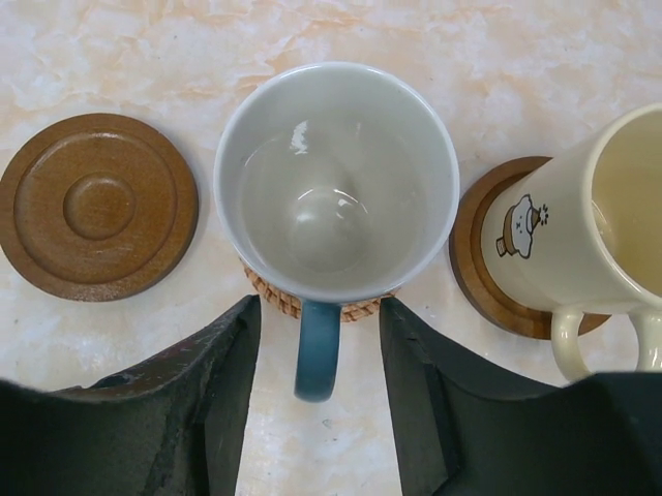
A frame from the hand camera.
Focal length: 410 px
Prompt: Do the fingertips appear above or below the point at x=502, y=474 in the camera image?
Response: Above.

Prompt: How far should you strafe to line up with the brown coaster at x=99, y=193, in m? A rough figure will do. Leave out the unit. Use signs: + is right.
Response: -0.13

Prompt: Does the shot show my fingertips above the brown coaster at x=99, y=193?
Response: No.

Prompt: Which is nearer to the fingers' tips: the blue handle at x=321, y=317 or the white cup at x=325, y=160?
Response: blue handle

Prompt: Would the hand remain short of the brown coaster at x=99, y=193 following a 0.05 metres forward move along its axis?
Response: Yes.

